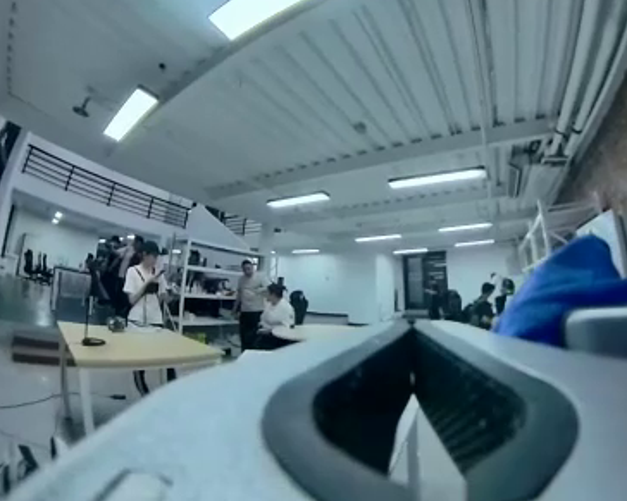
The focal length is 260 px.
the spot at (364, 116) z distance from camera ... 7 ft.
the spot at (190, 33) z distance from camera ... 5 ft.
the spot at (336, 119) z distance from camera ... 8 ft.
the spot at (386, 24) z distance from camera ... 4 ft.
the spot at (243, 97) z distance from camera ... 7 ft.
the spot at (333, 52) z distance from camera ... 5 ft.
